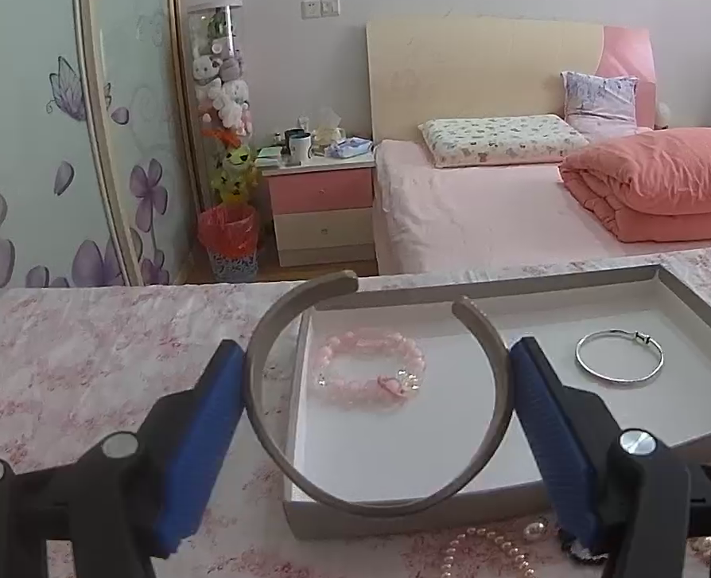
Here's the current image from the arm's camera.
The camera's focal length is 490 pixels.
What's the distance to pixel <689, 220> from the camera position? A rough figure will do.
About 109 centimeters from the camera.
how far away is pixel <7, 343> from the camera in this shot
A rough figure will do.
Somewhere near 41 centimeters.
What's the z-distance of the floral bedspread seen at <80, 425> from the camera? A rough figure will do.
31 centimeters from the camera.
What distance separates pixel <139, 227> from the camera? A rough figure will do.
I'd estimate 165 centimeters.
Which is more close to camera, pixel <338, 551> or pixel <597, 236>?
Pixel <338, 551> is nearer.
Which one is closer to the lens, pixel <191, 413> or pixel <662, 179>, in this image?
That would be pixel <191, 413>.
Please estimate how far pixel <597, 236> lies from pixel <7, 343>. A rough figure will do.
roughly 133 centimeters
